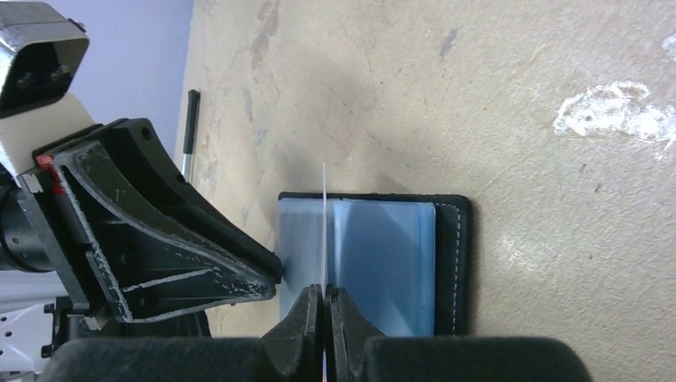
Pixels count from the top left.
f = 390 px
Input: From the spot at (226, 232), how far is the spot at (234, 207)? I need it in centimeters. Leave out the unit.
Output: 13.9
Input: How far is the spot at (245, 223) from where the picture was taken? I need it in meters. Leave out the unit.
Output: 0.330
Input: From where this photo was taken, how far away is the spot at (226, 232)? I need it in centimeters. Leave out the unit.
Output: 22.2
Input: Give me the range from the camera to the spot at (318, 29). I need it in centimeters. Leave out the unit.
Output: 23.0
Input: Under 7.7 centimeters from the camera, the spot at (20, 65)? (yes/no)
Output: No.
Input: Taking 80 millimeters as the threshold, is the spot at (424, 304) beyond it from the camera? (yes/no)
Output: Yes.
